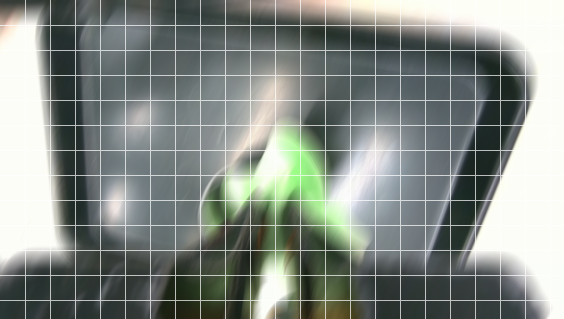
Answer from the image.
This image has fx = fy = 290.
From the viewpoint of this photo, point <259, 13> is 7.9 in away.
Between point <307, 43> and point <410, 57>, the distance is 2.9 in.
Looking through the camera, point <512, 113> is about 7.1 in away.
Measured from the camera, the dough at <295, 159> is 5.7 in away.
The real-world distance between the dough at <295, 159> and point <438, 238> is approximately 6.3 in.
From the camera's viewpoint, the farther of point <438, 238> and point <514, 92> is point <438, 238>.
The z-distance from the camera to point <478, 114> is 7.9 in.
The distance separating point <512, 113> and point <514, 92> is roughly 0.5 in.
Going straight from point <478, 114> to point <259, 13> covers 6.7 in.
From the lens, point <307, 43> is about 8.2 in away.
